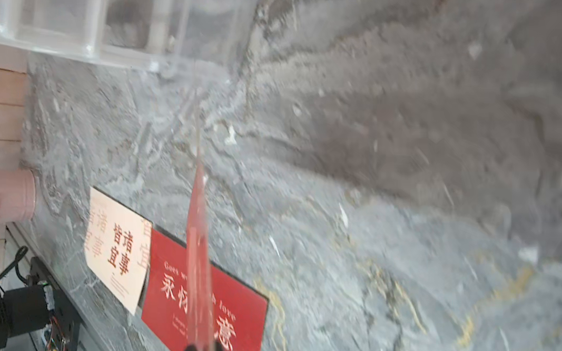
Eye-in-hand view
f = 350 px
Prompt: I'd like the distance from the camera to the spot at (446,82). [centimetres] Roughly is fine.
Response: About 19 centimetres

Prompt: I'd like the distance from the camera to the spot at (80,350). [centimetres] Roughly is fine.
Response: About 45 centimetres

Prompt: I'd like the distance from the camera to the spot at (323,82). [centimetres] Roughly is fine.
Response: About 23 centimetres

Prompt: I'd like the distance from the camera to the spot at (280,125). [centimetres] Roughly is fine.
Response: About 25 centimetres

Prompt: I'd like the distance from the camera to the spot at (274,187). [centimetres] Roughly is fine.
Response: About 25 centimetres

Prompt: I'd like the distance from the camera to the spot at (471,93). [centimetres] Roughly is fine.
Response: About 19 centimetres

